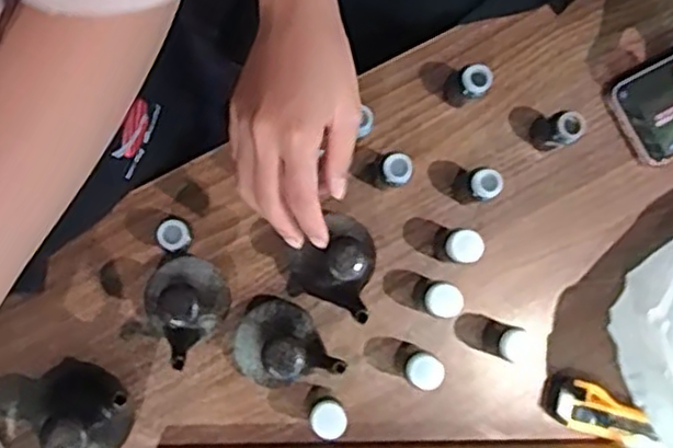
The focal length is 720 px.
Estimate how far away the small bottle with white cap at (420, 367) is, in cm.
57.1
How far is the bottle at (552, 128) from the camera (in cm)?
59.8
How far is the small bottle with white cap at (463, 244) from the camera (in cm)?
58.8
